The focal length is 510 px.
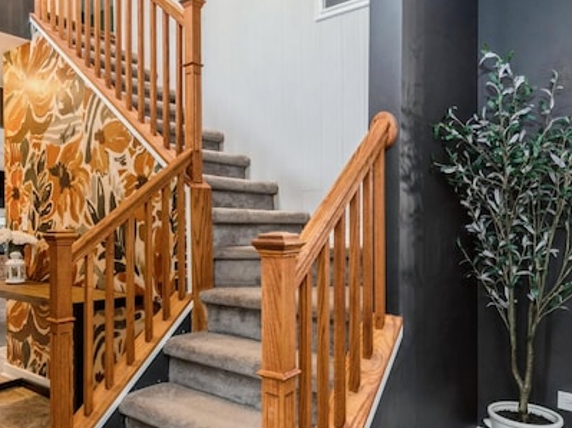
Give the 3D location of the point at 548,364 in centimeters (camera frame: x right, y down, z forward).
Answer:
(143, 83, 293)

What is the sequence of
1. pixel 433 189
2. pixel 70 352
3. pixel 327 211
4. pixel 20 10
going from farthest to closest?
pixel 20 10
pixel 433 189
pixel 70 352
pixel 327 211

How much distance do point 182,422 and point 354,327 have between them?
0.79m

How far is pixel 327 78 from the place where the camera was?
336 cm

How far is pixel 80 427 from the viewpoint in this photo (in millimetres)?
2091

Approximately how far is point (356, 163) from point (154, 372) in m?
1.39

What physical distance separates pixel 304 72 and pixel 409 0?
135 cm

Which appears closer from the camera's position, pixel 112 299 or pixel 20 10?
pixel 112 299

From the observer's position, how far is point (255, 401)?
2.09 meters

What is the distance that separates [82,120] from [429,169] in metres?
2.26

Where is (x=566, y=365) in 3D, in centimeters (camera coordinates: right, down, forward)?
(150, 83, 288)

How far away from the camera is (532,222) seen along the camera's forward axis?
2661 mm

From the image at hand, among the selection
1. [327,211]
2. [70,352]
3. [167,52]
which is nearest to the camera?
[327,211]

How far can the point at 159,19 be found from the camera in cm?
448

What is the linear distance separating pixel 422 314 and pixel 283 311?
111 cm

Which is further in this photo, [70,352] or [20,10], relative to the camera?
[20,10]

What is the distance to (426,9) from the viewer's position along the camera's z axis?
2.36 metres

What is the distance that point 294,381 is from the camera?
4.53 ft

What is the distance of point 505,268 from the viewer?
2635 millimetres

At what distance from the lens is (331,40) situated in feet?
11.0

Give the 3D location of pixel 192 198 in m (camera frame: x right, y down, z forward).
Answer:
(-0.50, -0.08, 2.68)

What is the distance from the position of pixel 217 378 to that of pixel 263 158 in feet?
6.07
